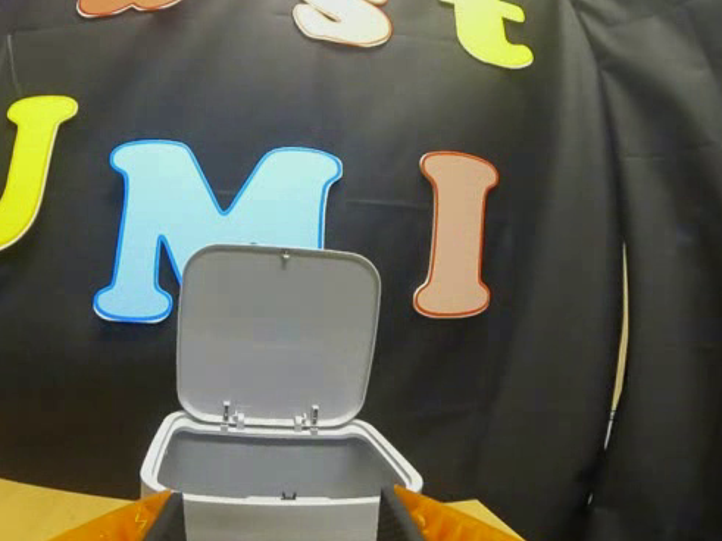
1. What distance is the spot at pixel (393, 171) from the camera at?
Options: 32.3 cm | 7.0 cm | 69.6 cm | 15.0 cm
69.6 cm
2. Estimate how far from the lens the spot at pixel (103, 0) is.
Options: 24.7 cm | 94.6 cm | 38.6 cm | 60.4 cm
60.4 cm
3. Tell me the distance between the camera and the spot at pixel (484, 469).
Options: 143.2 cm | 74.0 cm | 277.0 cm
74.0 cm
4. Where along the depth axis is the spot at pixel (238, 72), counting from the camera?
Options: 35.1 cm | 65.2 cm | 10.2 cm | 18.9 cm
65.2 cm
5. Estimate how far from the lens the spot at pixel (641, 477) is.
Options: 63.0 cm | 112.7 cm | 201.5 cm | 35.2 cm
63.0 cm
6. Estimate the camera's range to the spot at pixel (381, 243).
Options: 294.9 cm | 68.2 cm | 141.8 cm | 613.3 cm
68.2 cm
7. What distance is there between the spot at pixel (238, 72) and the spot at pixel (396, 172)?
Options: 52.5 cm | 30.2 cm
30.2 cm
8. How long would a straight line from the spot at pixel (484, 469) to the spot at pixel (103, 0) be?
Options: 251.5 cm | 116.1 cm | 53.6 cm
116.1 cm
